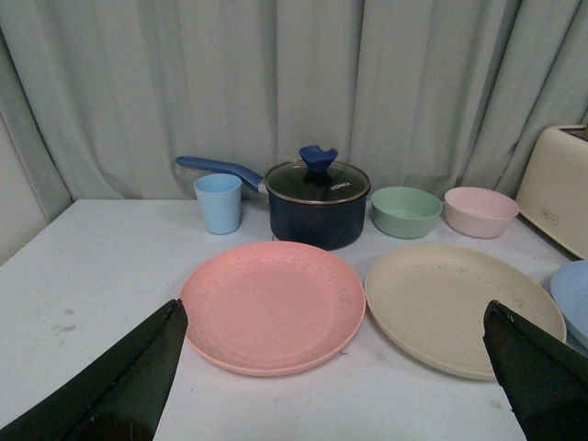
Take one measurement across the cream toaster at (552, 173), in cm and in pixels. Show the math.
Physical span ≈ 18.5 cm
Edges: (552, 127), (552, 238)
Apparent span = 238 - 127 = 111 px
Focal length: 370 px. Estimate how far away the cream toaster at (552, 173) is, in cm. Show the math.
Depth = focal length × physical span / apparent span = 370 × 18.5 / 111 = 61.7 cm
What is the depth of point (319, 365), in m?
0.396
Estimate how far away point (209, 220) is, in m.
0.605
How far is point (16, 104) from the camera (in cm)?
57.1
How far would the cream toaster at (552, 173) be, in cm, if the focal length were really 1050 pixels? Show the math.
Depth = focal length × physical span / apparent span = 1050 × 18.5 / 111 = 175.0 cm
